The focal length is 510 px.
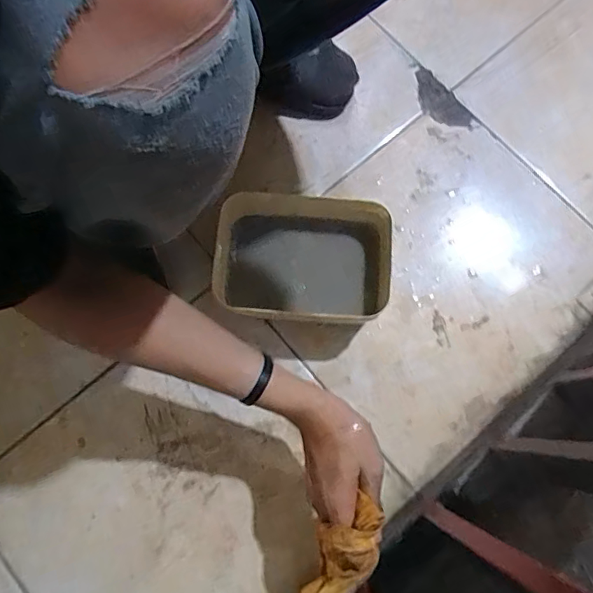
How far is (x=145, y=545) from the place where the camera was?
0.577 m

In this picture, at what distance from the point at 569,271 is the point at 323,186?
337 millimetres

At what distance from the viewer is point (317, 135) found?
0.692m

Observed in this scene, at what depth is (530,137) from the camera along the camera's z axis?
70.0 cm

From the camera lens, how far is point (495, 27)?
2.442 ft

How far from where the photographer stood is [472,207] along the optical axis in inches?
26.35

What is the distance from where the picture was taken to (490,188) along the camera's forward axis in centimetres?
67.8

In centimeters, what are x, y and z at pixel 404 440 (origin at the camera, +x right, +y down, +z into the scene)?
(12.8, 17.1, 60.2)

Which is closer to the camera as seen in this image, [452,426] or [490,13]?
[452,426]

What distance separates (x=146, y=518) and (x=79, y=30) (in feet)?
1.754

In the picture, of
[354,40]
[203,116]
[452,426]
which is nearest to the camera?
[203,116]

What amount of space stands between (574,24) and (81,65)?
789 mm

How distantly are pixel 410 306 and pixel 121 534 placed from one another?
1.424 feet

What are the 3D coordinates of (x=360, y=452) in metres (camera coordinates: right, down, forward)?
(0.057, 0.139, 0.456)

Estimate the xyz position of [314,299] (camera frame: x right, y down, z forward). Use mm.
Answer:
(22, 3, 607)

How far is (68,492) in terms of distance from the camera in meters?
0.591

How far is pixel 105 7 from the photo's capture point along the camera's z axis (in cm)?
19.4

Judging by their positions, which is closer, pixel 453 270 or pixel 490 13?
pixel 453 270

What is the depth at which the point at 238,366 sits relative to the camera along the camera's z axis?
449 mm

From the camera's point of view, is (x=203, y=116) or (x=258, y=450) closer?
(x=203, y=116)

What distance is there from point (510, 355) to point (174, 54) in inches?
21.62

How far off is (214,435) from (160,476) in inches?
3.03

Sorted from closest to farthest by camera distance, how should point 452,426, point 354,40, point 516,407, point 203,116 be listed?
point 203,116 → point 516,407 → point 452,426 → point 354,40
